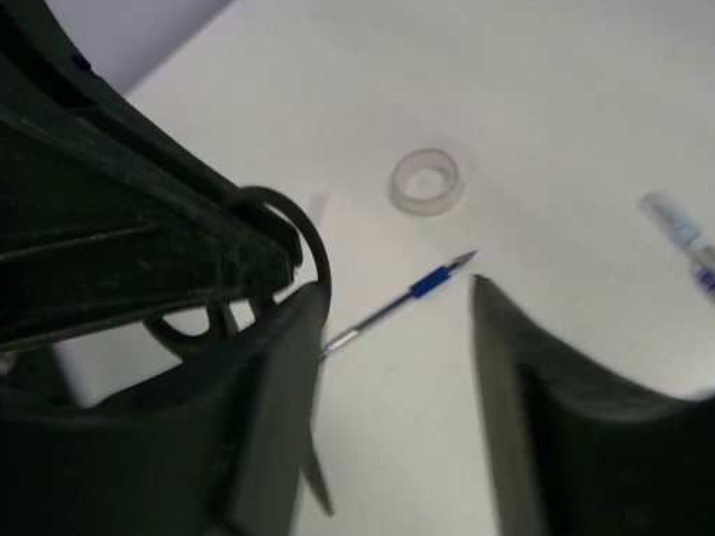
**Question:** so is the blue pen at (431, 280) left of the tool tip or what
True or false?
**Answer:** False

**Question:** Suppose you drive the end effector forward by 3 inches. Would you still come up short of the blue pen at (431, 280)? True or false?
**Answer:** True

